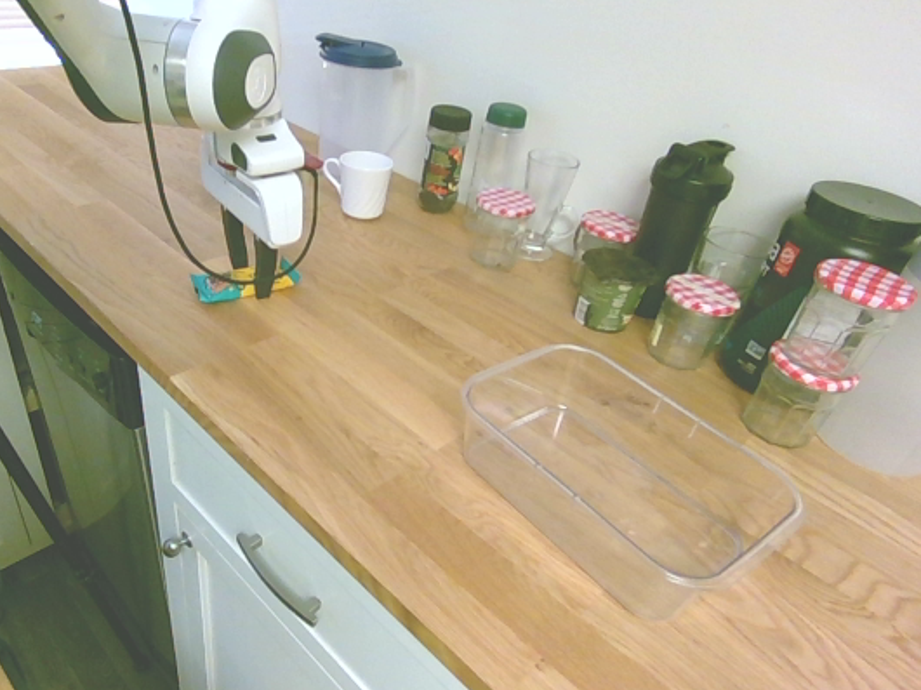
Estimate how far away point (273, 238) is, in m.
0.733
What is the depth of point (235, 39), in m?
0.598
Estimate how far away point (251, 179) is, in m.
0.712
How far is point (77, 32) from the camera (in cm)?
56.4
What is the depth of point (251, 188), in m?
0.747
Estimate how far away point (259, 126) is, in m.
0.714
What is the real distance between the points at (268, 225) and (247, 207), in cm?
5.7
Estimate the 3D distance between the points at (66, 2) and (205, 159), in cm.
29.8
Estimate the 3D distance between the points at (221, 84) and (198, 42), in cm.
3.9
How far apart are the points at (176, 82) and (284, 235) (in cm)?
19.0
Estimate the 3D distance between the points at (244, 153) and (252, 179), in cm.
2.7
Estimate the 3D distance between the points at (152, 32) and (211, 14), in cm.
5.4
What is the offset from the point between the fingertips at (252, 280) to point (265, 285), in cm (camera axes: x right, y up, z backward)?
2.2, -1.3, 4.3
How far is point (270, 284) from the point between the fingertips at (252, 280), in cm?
5.0
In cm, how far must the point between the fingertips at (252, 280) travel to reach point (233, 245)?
5.0
